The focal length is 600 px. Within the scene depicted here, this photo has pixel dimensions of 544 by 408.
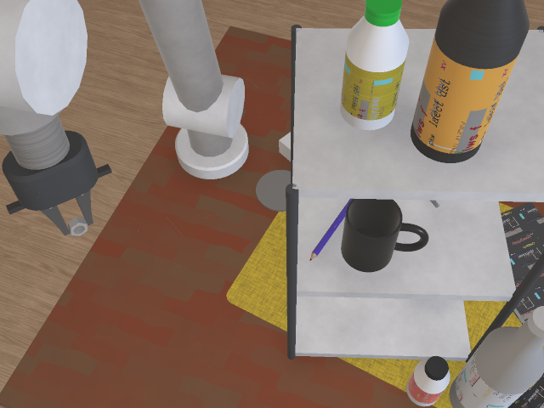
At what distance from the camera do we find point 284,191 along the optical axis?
1107mm

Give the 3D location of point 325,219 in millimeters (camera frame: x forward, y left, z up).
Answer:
(799, -71, -21)

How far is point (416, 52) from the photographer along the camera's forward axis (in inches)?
25.81

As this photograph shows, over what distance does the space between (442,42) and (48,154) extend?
0.370m

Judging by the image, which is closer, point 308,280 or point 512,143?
point 512,143

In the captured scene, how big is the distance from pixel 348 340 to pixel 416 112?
1.563 ft

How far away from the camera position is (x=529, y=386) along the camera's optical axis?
0.728 meters

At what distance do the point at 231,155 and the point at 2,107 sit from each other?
0.634 m

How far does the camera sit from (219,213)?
42.93 inches

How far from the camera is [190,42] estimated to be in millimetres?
845

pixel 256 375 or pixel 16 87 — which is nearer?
pixel 16 87

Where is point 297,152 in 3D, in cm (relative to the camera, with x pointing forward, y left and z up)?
(58.3, -2.5, 5.0)

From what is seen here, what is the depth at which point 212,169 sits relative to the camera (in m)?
1.106

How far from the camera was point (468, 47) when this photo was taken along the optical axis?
1.501ft

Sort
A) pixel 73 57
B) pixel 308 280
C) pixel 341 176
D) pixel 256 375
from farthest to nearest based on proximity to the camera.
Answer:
pixel 256 375
pixel 308 280
pixel 341 176
pixel 73 57

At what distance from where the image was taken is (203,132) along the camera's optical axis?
3.429ft

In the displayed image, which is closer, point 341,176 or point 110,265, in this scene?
point 341,176

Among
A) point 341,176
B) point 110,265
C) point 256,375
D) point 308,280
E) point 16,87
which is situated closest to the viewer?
point 16,87

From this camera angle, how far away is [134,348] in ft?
3.128

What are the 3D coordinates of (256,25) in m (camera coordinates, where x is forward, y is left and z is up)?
(2.695, 0.071, 0.799)

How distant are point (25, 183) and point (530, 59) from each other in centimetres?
53.8

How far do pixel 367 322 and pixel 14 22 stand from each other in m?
0.693

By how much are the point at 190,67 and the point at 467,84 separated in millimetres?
505
